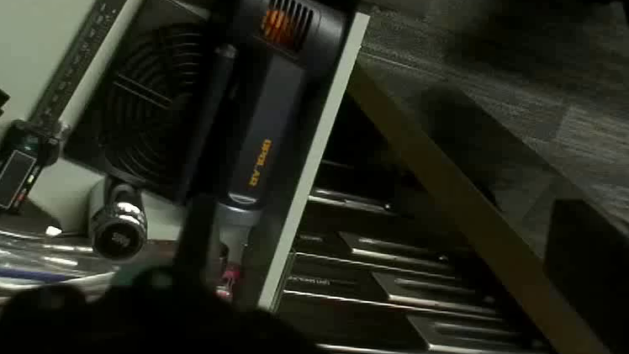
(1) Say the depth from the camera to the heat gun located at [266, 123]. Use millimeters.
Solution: Approximately 398 millimeters.
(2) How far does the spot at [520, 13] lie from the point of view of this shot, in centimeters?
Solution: Approximately 154 centimeters.
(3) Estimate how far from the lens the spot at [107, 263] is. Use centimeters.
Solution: Approximately 42 centimeters.
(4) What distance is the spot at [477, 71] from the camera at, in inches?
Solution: Approximately 62 inches.
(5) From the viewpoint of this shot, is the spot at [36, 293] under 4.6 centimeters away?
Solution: Nope.
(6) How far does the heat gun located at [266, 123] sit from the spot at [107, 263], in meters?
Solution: Approximately 0.15 meters.
